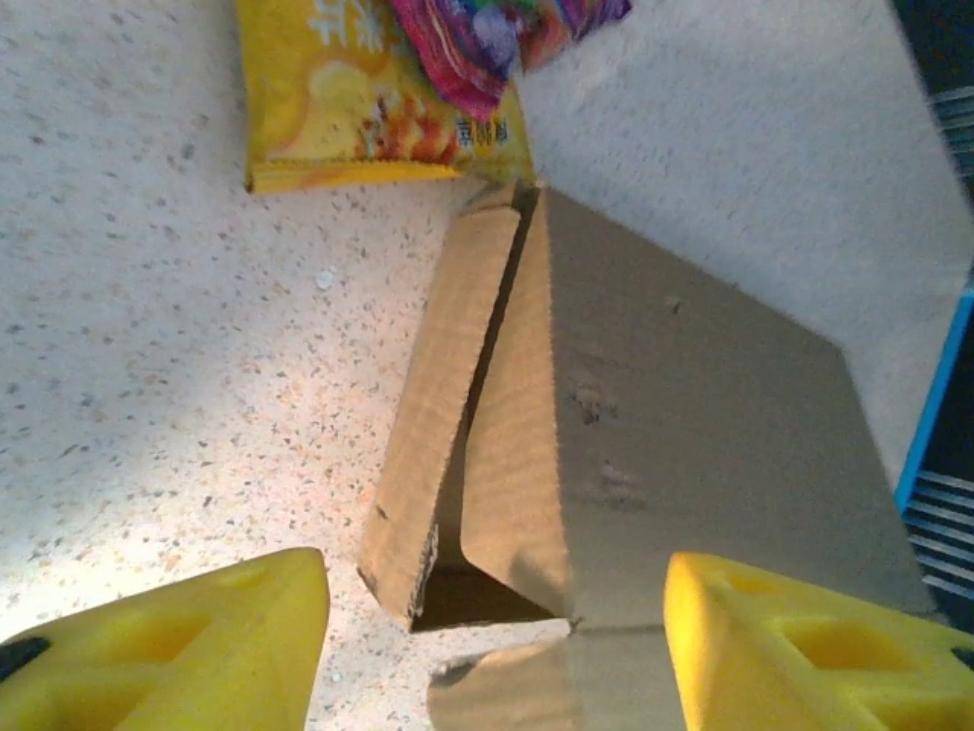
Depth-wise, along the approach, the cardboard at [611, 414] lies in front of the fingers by 11 centimeters.
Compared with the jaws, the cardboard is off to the right.
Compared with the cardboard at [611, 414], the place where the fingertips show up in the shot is lower.
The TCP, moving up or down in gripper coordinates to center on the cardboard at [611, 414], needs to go 4 centimeters down.
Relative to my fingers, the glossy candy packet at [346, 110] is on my left.
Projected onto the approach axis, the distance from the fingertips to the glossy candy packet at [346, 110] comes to 15 centimeters.
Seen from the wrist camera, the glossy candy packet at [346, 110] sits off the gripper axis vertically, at 6 centimeters up.
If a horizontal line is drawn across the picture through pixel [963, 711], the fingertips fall above it.
